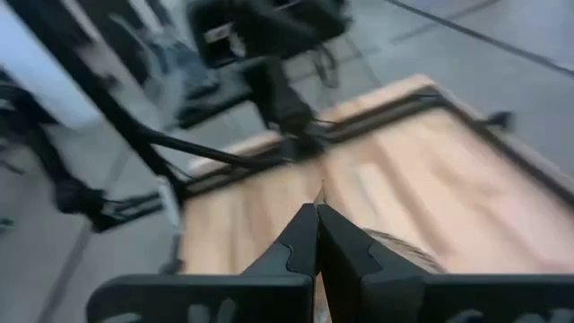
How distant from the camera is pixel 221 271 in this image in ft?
1.97

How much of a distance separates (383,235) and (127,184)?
2.67 m

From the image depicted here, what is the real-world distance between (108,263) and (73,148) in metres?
2.50

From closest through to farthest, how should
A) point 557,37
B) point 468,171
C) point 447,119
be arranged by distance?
point 468,171 < point 447,119 < point 557,37

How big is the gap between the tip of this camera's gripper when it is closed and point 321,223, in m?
0.02

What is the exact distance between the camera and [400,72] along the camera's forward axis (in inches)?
102.04

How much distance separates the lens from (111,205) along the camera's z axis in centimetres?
82.6

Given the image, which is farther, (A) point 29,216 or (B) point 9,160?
(B) point 9,160

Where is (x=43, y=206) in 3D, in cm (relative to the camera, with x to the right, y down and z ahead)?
(-242.6, 42.7, 284.3)

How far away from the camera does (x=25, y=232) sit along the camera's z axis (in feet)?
8.55

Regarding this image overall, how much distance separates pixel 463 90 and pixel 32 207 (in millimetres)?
4073

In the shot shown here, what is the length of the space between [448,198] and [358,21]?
392.1 cm

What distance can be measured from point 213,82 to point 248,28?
89.3 centimetres

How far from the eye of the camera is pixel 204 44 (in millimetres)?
291

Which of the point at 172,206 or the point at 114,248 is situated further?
the point at 114,248

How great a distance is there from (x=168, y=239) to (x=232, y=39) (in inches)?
22.74

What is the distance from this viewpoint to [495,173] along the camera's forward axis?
55.5 cm

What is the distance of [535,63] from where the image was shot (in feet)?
6.82

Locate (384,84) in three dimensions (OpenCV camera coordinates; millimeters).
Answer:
(837, -686, 2516)

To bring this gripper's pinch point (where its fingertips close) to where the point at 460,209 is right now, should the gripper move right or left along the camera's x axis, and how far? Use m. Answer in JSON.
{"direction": "right", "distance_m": 0.305}

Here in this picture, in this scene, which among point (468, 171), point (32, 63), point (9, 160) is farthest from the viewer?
point (9, 160)

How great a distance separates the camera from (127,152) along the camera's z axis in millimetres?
3144

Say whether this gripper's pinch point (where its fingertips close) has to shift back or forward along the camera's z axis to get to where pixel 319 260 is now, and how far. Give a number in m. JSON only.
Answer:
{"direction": "back", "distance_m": 0.021}

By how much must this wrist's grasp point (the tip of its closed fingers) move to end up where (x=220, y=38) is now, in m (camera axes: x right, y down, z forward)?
(-0.080, -0.147, 0.188)

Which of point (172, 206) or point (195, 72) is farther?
point (195, 72)

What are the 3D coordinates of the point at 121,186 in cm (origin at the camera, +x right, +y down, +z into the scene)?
(-154.0, 20.8, 266.4)

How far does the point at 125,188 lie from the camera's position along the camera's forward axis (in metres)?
2.60
